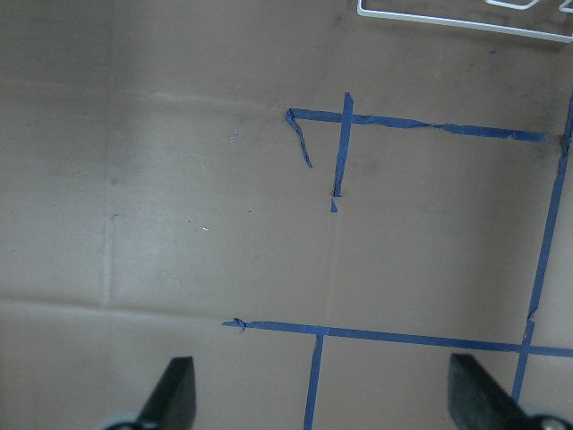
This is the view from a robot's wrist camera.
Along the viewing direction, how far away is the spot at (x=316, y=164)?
Maybe 45.2 cm.
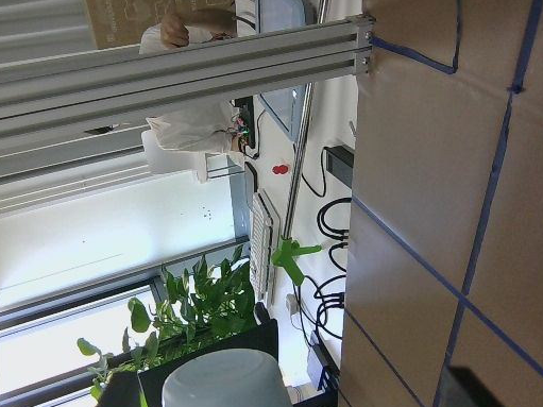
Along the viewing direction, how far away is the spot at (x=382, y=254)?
Maybe 72.3 cm.
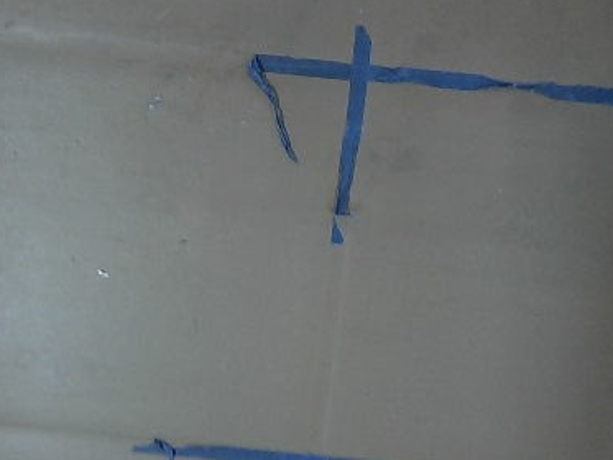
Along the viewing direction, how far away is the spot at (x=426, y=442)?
Maybe 48.9 cm.
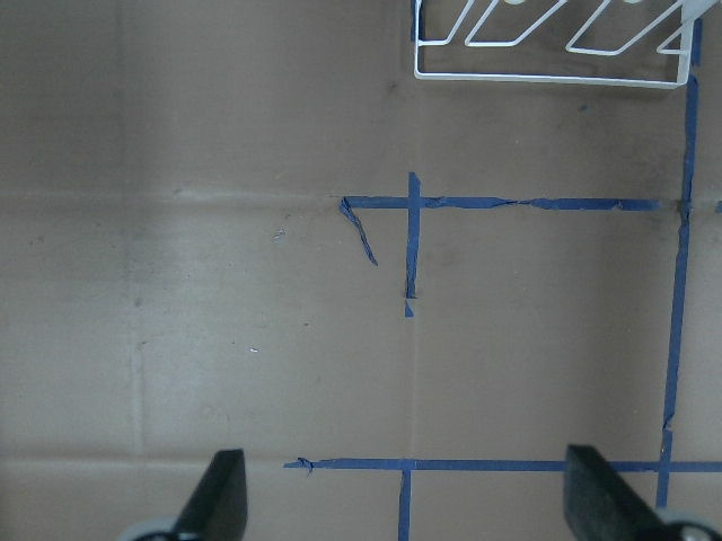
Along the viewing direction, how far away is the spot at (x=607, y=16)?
Maybe 44.3 cm.
